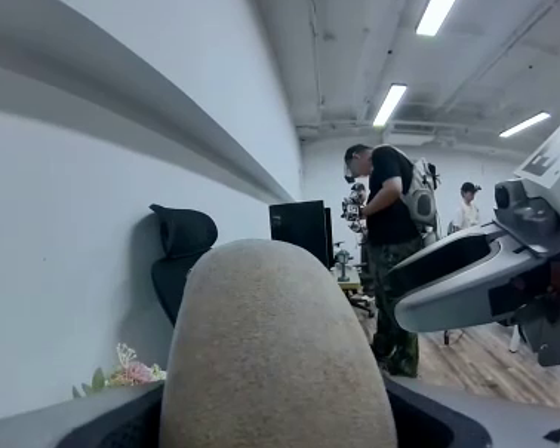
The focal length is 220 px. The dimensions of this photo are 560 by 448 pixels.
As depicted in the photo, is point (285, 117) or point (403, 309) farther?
point (285, 117)

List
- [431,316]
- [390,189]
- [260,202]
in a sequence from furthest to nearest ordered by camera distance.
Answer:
[260,202]
[390,189]
[431,316]

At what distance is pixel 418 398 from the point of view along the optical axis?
5.5cm

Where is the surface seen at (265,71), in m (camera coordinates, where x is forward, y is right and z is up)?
(1.932, -0.125, 1.403)

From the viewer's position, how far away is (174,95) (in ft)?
2.079

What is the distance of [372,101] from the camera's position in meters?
3.834

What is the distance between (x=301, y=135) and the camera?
4.968m

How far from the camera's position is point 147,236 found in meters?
0.661

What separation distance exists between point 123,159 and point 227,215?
780mm

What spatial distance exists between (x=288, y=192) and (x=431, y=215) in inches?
72.95

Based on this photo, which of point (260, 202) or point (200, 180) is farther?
point (260, 202)

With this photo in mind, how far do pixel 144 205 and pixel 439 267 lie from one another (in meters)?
0.762

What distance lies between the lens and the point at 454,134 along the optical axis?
406.4 cm

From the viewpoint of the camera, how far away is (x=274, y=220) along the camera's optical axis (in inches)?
58.41

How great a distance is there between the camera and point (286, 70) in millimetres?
2857

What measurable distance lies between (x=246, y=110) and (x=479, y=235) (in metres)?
1.359

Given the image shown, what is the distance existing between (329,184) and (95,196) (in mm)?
4715

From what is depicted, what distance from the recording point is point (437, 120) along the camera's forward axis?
393.2cm

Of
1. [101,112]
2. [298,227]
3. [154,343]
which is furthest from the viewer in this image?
[298,227]

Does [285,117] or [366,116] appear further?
[366,116]

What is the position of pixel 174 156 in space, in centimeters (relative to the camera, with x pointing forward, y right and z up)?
(84.2, -41.2, 27.6)

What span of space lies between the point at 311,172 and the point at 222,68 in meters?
4.154

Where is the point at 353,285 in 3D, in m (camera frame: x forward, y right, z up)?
(1.202, 0.422, -0.342)
